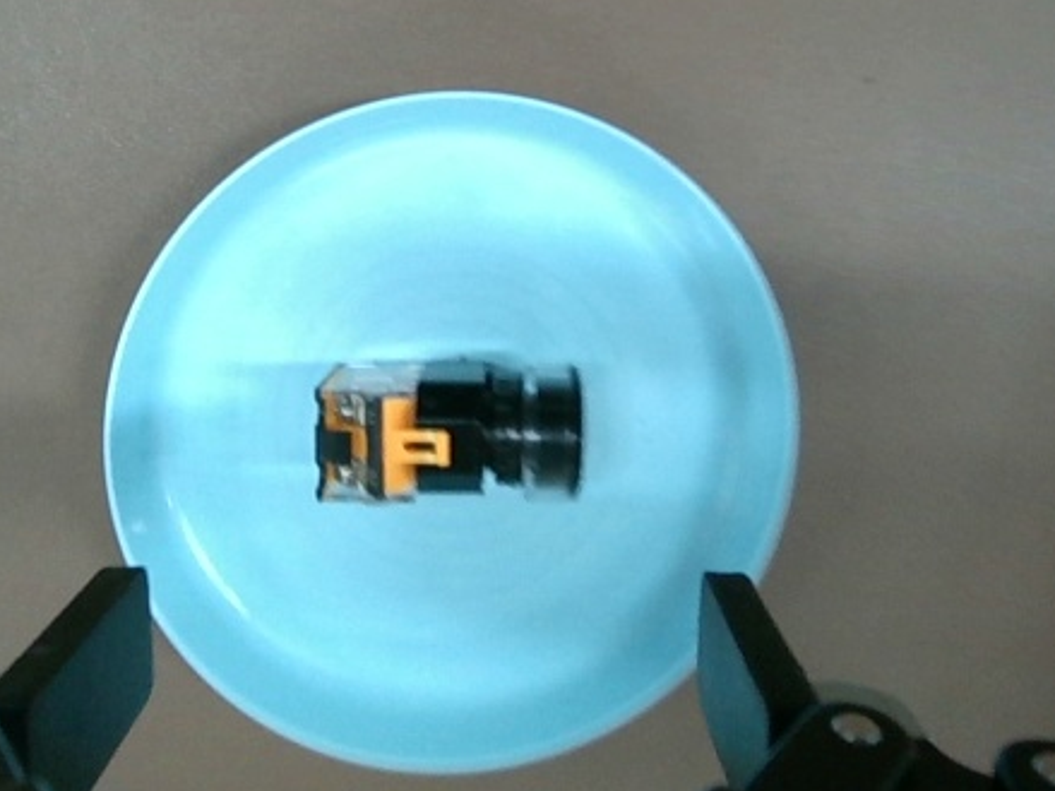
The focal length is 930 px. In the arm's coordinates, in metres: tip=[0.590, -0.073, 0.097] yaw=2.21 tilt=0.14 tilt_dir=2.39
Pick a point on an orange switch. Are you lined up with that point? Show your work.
Orange switch: at (448, 433)
Spot straight below the gripper: (406, 508)
Gap right in the image ≈ 0.011 m
Gap up in the image ≈ 0.019 m
Image right, in the arm's axes = (cos(yaw), sin(yaw)) = (cos(2.21), sin(2.21)) = (-0.597, 0.803)
Image up, in the arm's axes = (-sin(yaw), cos(yaw)) = (-0.803, -0.597)
Move = gap right · image right + gap up · image up = 0.011 · (-0.597, 0.803) + 0.019 · (-0.803, -0.597) = (-0.022, -0.003) m
New position = tip + move = (0.590, -0.073) + (-0.022, -0.003) = (0.568, -0.076) m
Distance to move = √((-0.022)² + (-0.003)²) = 0.022 m
Lined up (within 0.02 m)? 0.022 ≥ 0.02, so no
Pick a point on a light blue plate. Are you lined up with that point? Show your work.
Light blue plate: at (191, 383)
Spot straight below the gripper: (406, 508)
Gap right in the image ≈ -0.056 m
Gap up in the image ≈ 0.028 m
Image right, in the arm's axes = (cos(yaw), sin(yaw)) = (cos(2.21), sin(2.21)) = (-0.597, 0.803)
Image up, in the arm's axes = (-sin(yaw), cos(yaw)) = (-0.803, -0.597)
Move = gap right · image right + gap up · image up = -0.056 · (-0.597, 0.803) + 0.028 · (-0.803, -0.597) = (0.011, -0.062) m
New position = tip + move = (0.590, -0.073) + (0.011, -0.062) = (0.601, -0.135) m
Distance to move = √(0.011² + (-0.062)²) = 0.063 m
Lined up (within 0.02 m)? 0.063 ≥ 0.02, so no
